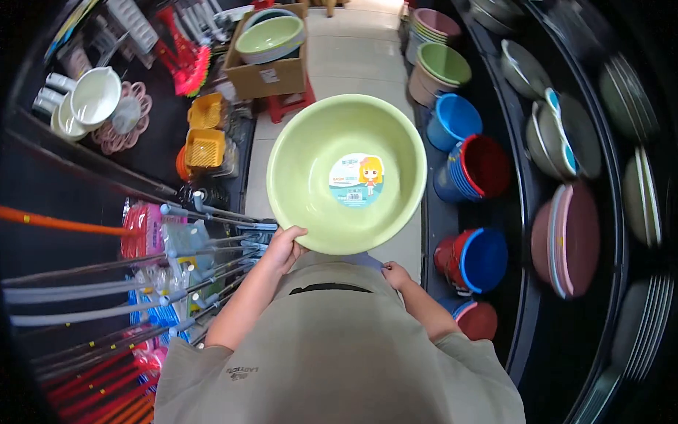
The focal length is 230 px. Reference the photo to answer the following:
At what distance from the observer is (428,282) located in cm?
132.7

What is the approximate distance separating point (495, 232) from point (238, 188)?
1544 mm

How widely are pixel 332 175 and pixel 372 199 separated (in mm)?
122

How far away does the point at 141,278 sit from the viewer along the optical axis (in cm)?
69.0

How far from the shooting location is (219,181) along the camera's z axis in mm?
1207

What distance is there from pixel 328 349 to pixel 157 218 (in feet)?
2.839

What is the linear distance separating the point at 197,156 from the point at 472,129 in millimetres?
1727

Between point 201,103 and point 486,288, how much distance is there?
74.32 inches

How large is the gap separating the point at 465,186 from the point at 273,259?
1.004 m

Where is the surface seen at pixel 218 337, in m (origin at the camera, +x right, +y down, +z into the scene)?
(-0.227, 0.236, 0.336)

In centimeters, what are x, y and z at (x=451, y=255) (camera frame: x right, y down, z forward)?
(56.7, 22.0, 102.6)

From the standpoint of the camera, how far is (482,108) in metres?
1.194

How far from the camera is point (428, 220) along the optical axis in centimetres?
140.5

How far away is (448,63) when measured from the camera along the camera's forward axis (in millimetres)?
1217

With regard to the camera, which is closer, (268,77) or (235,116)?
(268,77)

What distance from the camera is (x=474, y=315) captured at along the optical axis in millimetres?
962

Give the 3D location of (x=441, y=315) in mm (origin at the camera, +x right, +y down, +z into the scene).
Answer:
(205, 207, 386)

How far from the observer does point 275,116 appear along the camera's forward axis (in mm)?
1477

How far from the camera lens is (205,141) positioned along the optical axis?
45.13 inches
